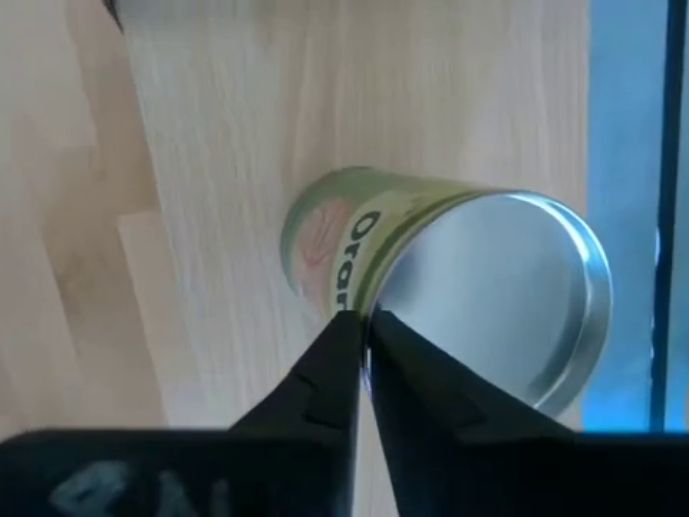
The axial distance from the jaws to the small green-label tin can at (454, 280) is 1.7cm.
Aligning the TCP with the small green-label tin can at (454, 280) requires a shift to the right.
